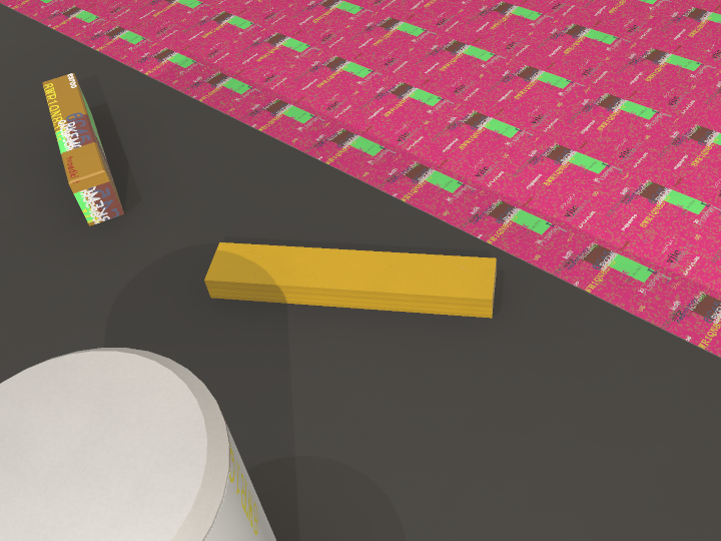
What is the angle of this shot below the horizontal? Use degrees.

Approx. 47°.

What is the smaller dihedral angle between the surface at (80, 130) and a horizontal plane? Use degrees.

Approx. 0°.

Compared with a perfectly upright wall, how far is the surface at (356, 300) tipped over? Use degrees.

Approx. 0°.

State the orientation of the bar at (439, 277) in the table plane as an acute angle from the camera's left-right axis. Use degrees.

Approx. 10°.

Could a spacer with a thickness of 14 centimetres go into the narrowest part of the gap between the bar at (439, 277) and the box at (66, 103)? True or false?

False.

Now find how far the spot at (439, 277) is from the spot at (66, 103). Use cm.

Approx. 22 centimetres.

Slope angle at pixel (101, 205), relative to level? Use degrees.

Approx. 90°.

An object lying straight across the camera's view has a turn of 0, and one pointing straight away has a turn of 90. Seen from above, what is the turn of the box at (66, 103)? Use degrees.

Approx. 67°.

